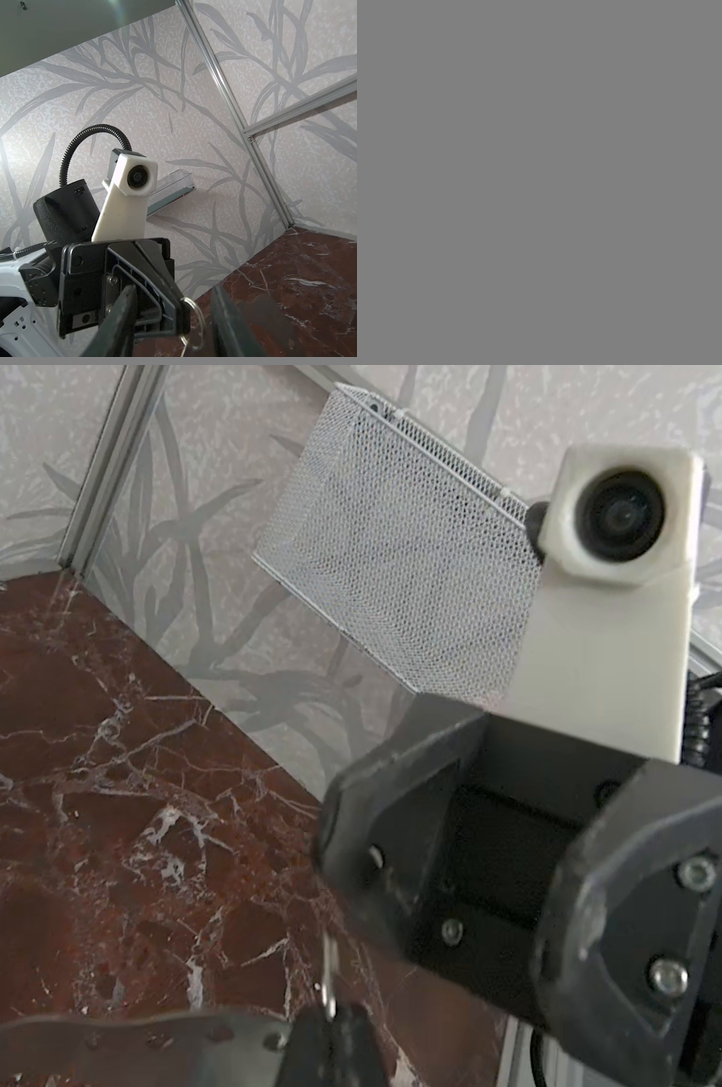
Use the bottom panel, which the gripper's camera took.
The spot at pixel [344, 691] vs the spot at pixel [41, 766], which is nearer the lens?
spot at pixel [41, 766]
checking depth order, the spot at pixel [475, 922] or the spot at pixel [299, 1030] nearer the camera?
spot at pixel [299, 1030]
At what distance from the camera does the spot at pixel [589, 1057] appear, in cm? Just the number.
11.9
